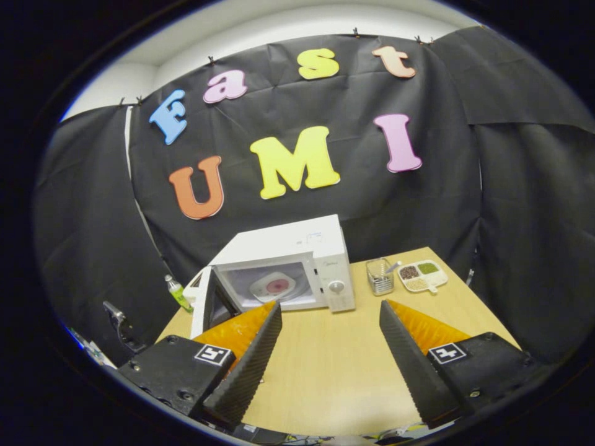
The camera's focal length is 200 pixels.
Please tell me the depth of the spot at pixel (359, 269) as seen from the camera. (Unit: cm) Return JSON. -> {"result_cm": 75.3}
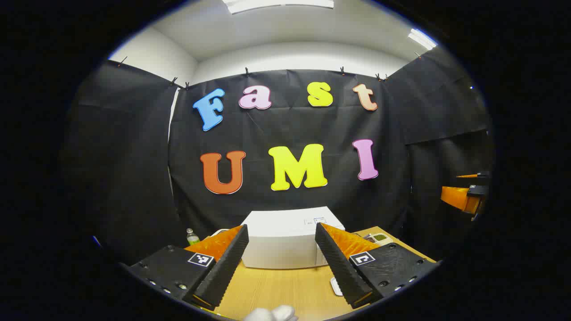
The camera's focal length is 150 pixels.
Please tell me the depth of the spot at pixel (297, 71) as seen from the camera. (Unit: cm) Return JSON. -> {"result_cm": 83.3}
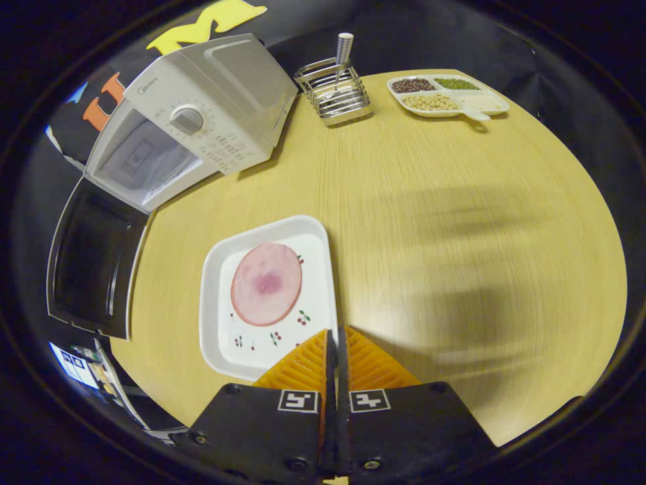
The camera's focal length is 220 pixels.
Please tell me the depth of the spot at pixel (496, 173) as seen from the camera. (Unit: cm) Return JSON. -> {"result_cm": 14.1}
